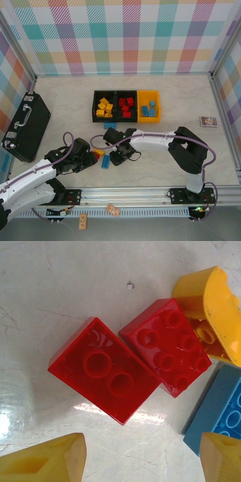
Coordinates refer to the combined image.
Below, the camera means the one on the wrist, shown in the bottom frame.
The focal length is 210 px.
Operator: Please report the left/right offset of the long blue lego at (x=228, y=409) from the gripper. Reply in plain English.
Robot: Approximately 5.9 centimeters to the right.
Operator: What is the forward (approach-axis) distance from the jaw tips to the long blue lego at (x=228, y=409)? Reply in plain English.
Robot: Something like 4.4 centimeters.
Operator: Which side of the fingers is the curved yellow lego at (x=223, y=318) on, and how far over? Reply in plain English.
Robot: 4.1 centimeters to the right, approximately.
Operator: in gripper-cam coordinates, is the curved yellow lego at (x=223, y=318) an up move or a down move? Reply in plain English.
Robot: Should be up.
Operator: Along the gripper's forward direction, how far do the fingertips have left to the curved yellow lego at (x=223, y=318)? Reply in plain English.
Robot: About 3.7 centimeters.
